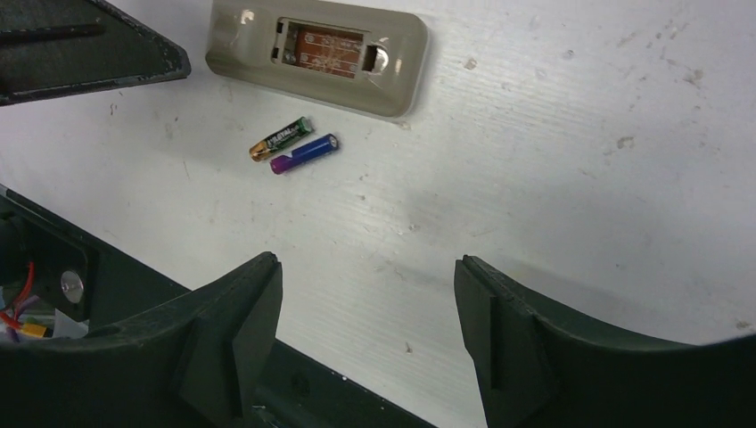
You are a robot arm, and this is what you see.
Is the purple battery seen at 316,149 located on the left relative to the gripper in this image? True or false?
True
What forward distance along the gripper's pointing direction separates the fingertips from the purple battery seen at 316,149? Roughly is fine.
3 inches
